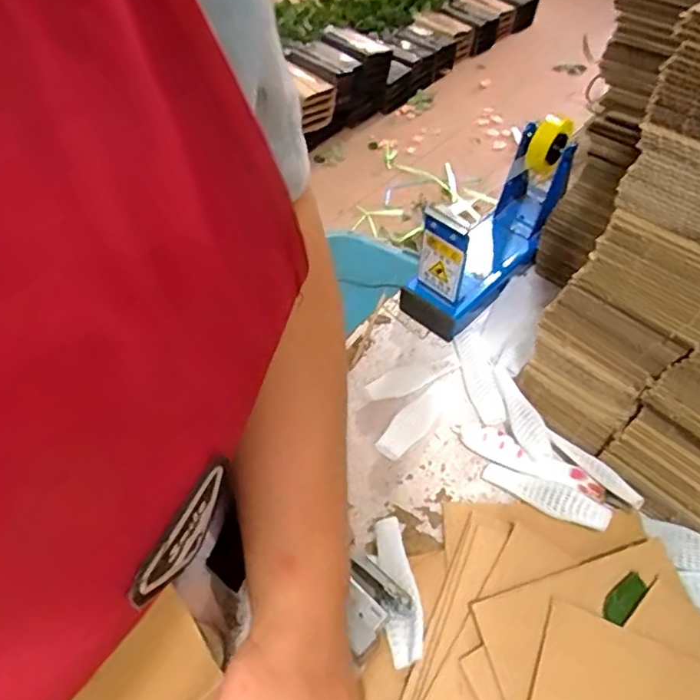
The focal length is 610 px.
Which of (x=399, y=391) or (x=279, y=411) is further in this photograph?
(x=399, y=391)

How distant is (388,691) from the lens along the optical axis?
1.189ft

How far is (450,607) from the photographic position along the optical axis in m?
0.374

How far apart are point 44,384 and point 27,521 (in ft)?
0.092

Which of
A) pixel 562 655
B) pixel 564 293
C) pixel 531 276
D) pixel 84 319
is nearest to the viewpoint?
pixel 84 319

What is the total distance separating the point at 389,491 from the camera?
449 millimetres

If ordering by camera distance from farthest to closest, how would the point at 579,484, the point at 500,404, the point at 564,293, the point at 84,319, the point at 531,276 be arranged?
1. the point at 531,276
2. the point at 500,404
3. the point at 579,484
4. the point at 564,293
5. the point at 84,319

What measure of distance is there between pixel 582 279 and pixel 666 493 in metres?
0.165

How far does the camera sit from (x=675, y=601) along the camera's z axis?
1.215 feet

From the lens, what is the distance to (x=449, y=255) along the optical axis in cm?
48.9

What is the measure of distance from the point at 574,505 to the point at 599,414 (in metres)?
0.067

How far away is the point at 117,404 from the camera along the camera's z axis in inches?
5.81

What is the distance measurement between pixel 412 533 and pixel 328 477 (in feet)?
0.504

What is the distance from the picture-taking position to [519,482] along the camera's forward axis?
43.5 centimetres

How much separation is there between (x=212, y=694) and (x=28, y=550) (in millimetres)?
268

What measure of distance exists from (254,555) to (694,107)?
28.5 centimetres

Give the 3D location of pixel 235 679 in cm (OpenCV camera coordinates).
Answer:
(-5.2, 15.0, 28.2)

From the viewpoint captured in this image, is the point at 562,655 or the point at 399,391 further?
the point at 399,391

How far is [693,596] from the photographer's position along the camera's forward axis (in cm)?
38.6

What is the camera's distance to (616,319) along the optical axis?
0.364m

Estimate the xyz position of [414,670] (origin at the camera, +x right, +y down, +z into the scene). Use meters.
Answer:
(0.038, 0.189, 0.362)

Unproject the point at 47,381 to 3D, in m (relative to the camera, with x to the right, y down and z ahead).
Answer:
(-0.063, 0.006, 0.128)

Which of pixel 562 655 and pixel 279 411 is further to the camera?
pixel 562 655
